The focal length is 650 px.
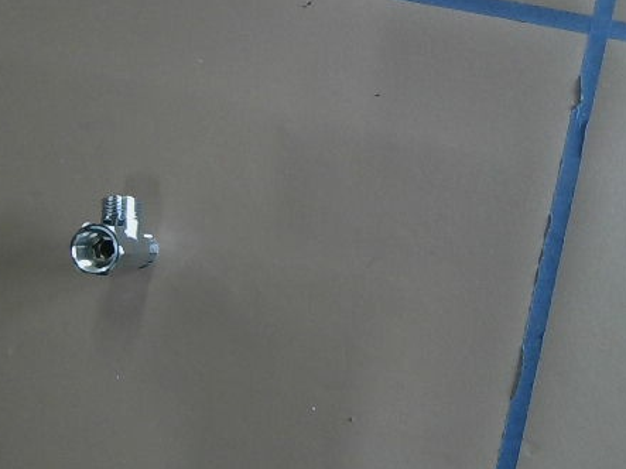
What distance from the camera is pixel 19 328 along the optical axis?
37.9cm

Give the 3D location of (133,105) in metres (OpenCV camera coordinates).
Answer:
(-0.102, -0.074, 0.375)

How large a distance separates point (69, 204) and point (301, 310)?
0.145 meters

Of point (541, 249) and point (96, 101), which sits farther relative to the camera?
point (96, 101)

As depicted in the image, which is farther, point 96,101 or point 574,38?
point 96,101

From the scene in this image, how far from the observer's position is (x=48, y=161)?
380mm

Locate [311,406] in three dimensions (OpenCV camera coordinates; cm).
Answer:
(-0.1, 9.3, 35.8)

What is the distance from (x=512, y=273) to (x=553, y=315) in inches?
1.22

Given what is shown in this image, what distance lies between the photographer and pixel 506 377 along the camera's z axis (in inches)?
13.60

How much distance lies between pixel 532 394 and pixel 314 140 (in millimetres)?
180

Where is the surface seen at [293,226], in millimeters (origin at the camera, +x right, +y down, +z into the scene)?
(-11, -4, 362)

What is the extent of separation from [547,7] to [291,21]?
0.141 m

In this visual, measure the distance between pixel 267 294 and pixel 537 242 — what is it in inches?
5.87

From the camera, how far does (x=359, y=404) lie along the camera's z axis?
35.4 cm

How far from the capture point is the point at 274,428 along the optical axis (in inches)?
14.16

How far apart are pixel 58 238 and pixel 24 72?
9.8cm

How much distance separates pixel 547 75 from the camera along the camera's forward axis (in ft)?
1.139

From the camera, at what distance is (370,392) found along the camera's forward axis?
35.4cm

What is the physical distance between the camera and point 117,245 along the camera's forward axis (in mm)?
316

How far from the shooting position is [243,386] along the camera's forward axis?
1.189 feet
